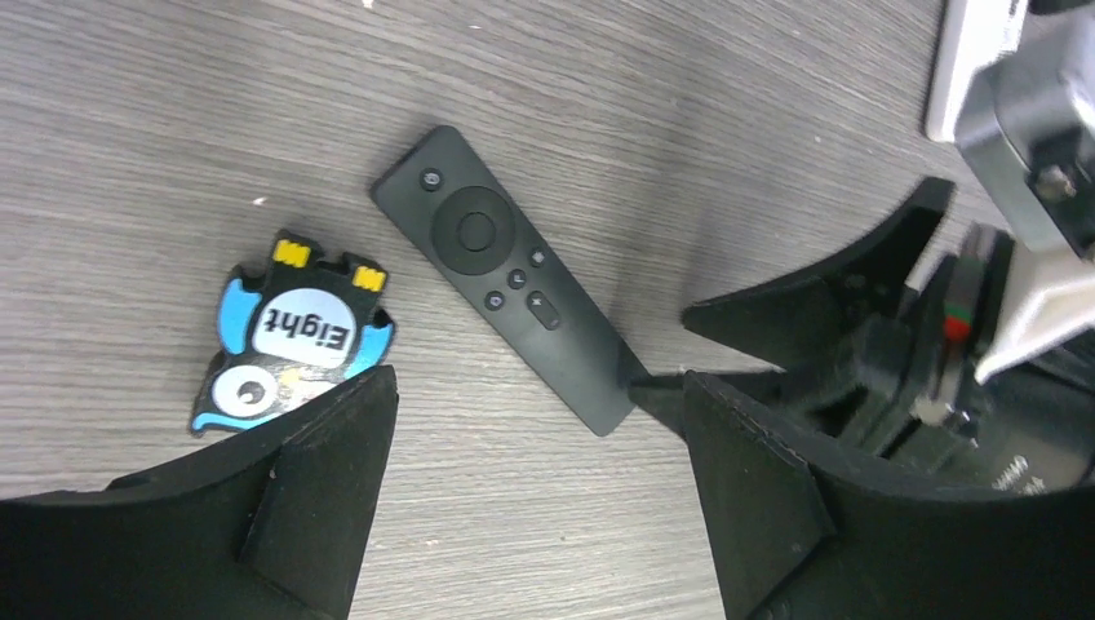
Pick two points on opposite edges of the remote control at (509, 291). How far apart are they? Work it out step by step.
True span: about 3.6 cm
Edge pixels: (483, 316), (553, 251)
Apparent span = sqrt((553 - 483)^2 + (316 - 251)^2) = 96 px
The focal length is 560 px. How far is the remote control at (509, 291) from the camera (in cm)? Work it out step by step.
Depth = focal length * true span / apparent span = 560 * 3.6 / 96 = 21.0 cm
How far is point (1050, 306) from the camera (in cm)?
13.6
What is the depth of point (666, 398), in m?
0.228
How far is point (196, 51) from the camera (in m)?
0.162
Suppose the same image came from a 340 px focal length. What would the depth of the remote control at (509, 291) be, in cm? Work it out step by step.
Depth = focal length * true span / apparent span = 340 * 3.6 / 96 = 12.8 cm
